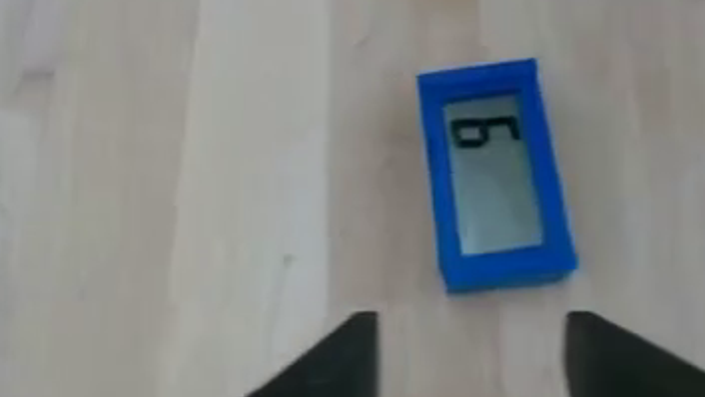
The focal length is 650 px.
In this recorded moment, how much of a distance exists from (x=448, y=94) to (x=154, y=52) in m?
0.097

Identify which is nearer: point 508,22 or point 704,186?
point 704,186

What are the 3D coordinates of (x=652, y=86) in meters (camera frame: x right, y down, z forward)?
(0.086, -0.032, 0.179)

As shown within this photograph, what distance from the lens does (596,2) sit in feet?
0.624

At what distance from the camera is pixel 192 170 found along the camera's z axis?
19.5 cm

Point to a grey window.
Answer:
[494,198]

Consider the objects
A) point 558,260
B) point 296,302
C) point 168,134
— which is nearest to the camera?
point 558,260

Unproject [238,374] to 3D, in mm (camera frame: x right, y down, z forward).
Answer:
(-30, 47, 173)

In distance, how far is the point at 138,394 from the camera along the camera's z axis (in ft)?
0.577

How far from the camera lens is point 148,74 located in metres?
0.209

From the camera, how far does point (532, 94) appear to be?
16.8cm

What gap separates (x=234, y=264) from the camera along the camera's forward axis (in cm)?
18.3

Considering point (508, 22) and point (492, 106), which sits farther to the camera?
point (508, 22)

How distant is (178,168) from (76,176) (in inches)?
1.25

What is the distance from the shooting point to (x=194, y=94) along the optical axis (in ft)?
0.668

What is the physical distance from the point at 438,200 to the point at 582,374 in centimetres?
7.7

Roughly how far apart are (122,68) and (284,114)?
5.6cm

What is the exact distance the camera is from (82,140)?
0.205 meters
